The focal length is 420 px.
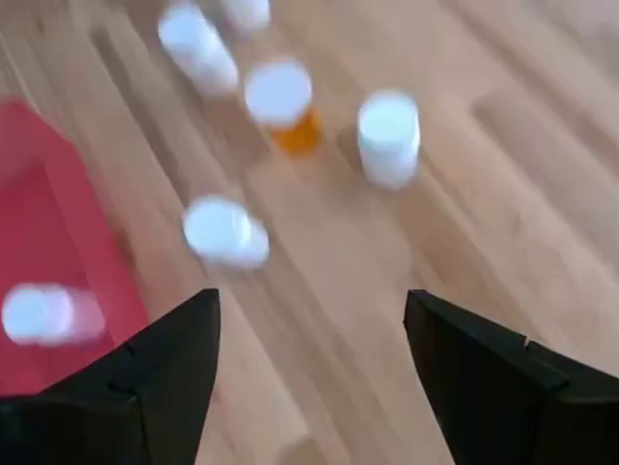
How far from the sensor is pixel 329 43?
353mm

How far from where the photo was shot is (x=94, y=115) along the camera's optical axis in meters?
0.38

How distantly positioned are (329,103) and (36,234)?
0.29 meters

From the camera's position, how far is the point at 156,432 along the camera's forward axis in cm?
6.3

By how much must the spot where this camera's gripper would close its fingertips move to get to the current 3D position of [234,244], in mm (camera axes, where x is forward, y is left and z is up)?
(152, 50, 11)

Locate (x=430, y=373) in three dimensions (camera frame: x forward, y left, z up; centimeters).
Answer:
(9.4, -2.6, -3.1)

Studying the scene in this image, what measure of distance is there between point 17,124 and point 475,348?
403 millimetres

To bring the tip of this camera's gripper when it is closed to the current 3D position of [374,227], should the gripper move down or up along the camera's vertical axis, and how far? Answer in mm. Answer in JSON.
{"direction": "up", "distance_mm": 22}

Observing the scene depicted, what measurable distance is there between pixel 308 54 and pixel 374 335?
0.23 m

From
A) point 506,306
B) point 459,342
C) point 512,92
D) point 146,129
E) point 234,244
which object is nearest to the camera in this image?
point 459,342

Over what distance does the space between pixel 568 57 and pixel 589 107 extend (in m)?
0.04

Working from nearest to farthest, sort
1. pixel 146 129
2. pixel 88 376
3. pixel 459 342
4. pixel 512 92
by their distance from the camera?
pixel 88 376
pixel 459 342
pixel 512 92
pixel 146 129

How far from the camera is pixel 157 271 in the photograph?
338 mm

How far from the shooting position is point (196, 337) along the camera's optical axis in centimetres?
8.1

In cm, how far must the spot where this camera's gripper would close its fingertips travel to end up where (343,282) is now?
20.2

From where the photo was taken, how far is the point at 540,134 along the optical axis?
306 millimetres

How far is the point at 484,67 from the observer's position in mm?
324

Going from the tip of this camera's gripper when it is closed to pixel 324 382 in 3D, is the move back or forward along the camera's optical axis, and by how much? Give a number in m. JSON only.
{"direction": "forward", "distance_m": 0.188}

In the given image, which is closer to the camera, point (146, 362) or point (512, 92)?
point (146, 362)

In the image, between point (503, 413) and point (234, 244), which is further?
point (234, 244)

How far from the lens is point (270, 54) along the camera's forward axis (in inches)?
14.22

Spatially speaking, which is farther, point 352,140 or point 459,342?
point 352,140

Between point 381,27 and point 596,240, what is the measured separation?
0.23 metres

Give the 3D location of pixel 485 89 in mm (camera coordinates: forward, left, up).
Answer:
(321, -131, 106)

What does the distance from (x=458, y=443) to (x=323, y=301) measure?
227mm

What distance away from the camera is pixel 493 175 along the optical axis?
30.7cm

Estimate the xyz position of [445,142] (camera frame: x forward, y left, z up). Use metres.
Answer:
(0.318, -0.100, 0.067)
